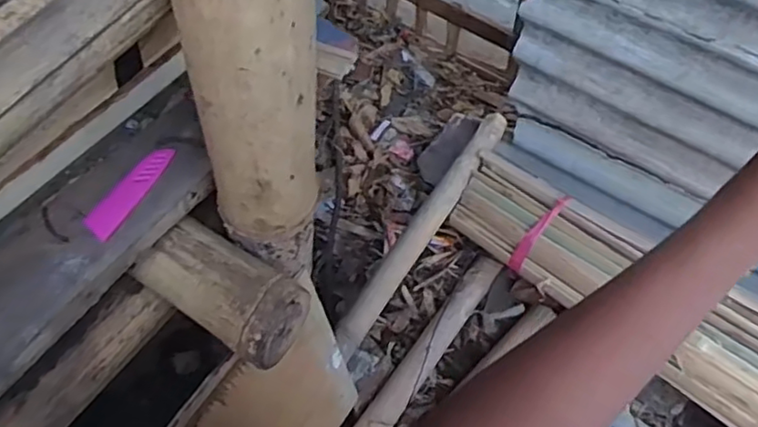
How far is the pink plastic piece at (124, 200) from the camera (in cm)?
52.6
